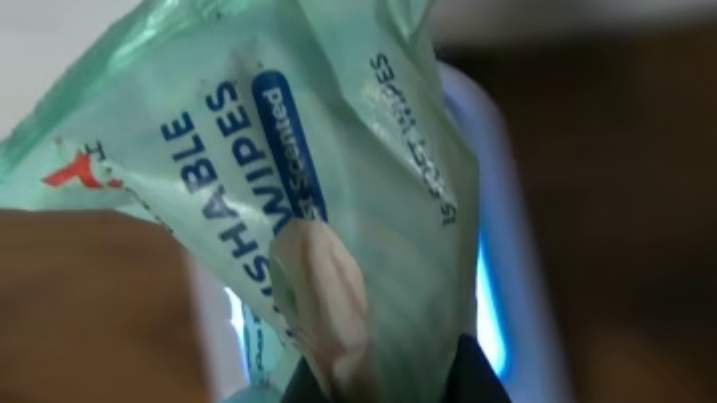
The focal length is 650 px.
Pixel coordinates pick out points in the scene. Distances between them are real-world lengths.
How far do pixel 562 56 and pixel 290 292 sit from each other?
8.33 inches

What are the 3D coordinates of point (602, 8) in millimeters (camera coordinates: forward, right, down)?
(234, 91, -71)

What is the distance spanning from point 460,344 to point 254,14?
0.170 feet

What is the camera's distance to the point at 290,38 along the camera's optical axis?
0.085 meters

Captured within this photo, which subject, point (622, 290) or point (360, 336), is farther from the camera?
point (622, 290)

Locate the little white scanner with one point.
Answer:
(518, 316)

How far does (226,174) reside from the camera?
3.24 inches

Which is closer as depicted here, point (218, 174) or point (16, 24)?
point (218, 174)

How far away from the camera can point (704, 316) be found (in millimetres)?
210

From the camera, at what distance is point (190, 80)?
84mm

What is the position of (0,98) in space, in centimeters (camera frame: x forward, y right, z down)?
(28.6, -15.7, -4.6)

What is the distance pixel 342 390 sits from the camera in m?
0.077

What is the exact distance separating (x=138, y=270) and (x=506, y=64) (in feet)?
0.598

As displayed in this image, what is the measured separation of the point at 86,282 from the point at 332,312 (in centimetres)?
24.8

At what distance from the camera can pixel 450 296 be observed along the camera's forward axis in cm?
8.7

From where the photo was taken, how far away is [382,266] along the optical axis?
8.3 centimetres

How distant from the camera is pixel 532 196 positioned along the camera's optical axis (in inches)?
9.58

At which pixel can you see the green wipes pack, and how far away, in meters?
[282, 188], 0.082 meters

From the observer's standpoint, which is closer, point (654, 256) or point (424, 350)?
point (424, 350)
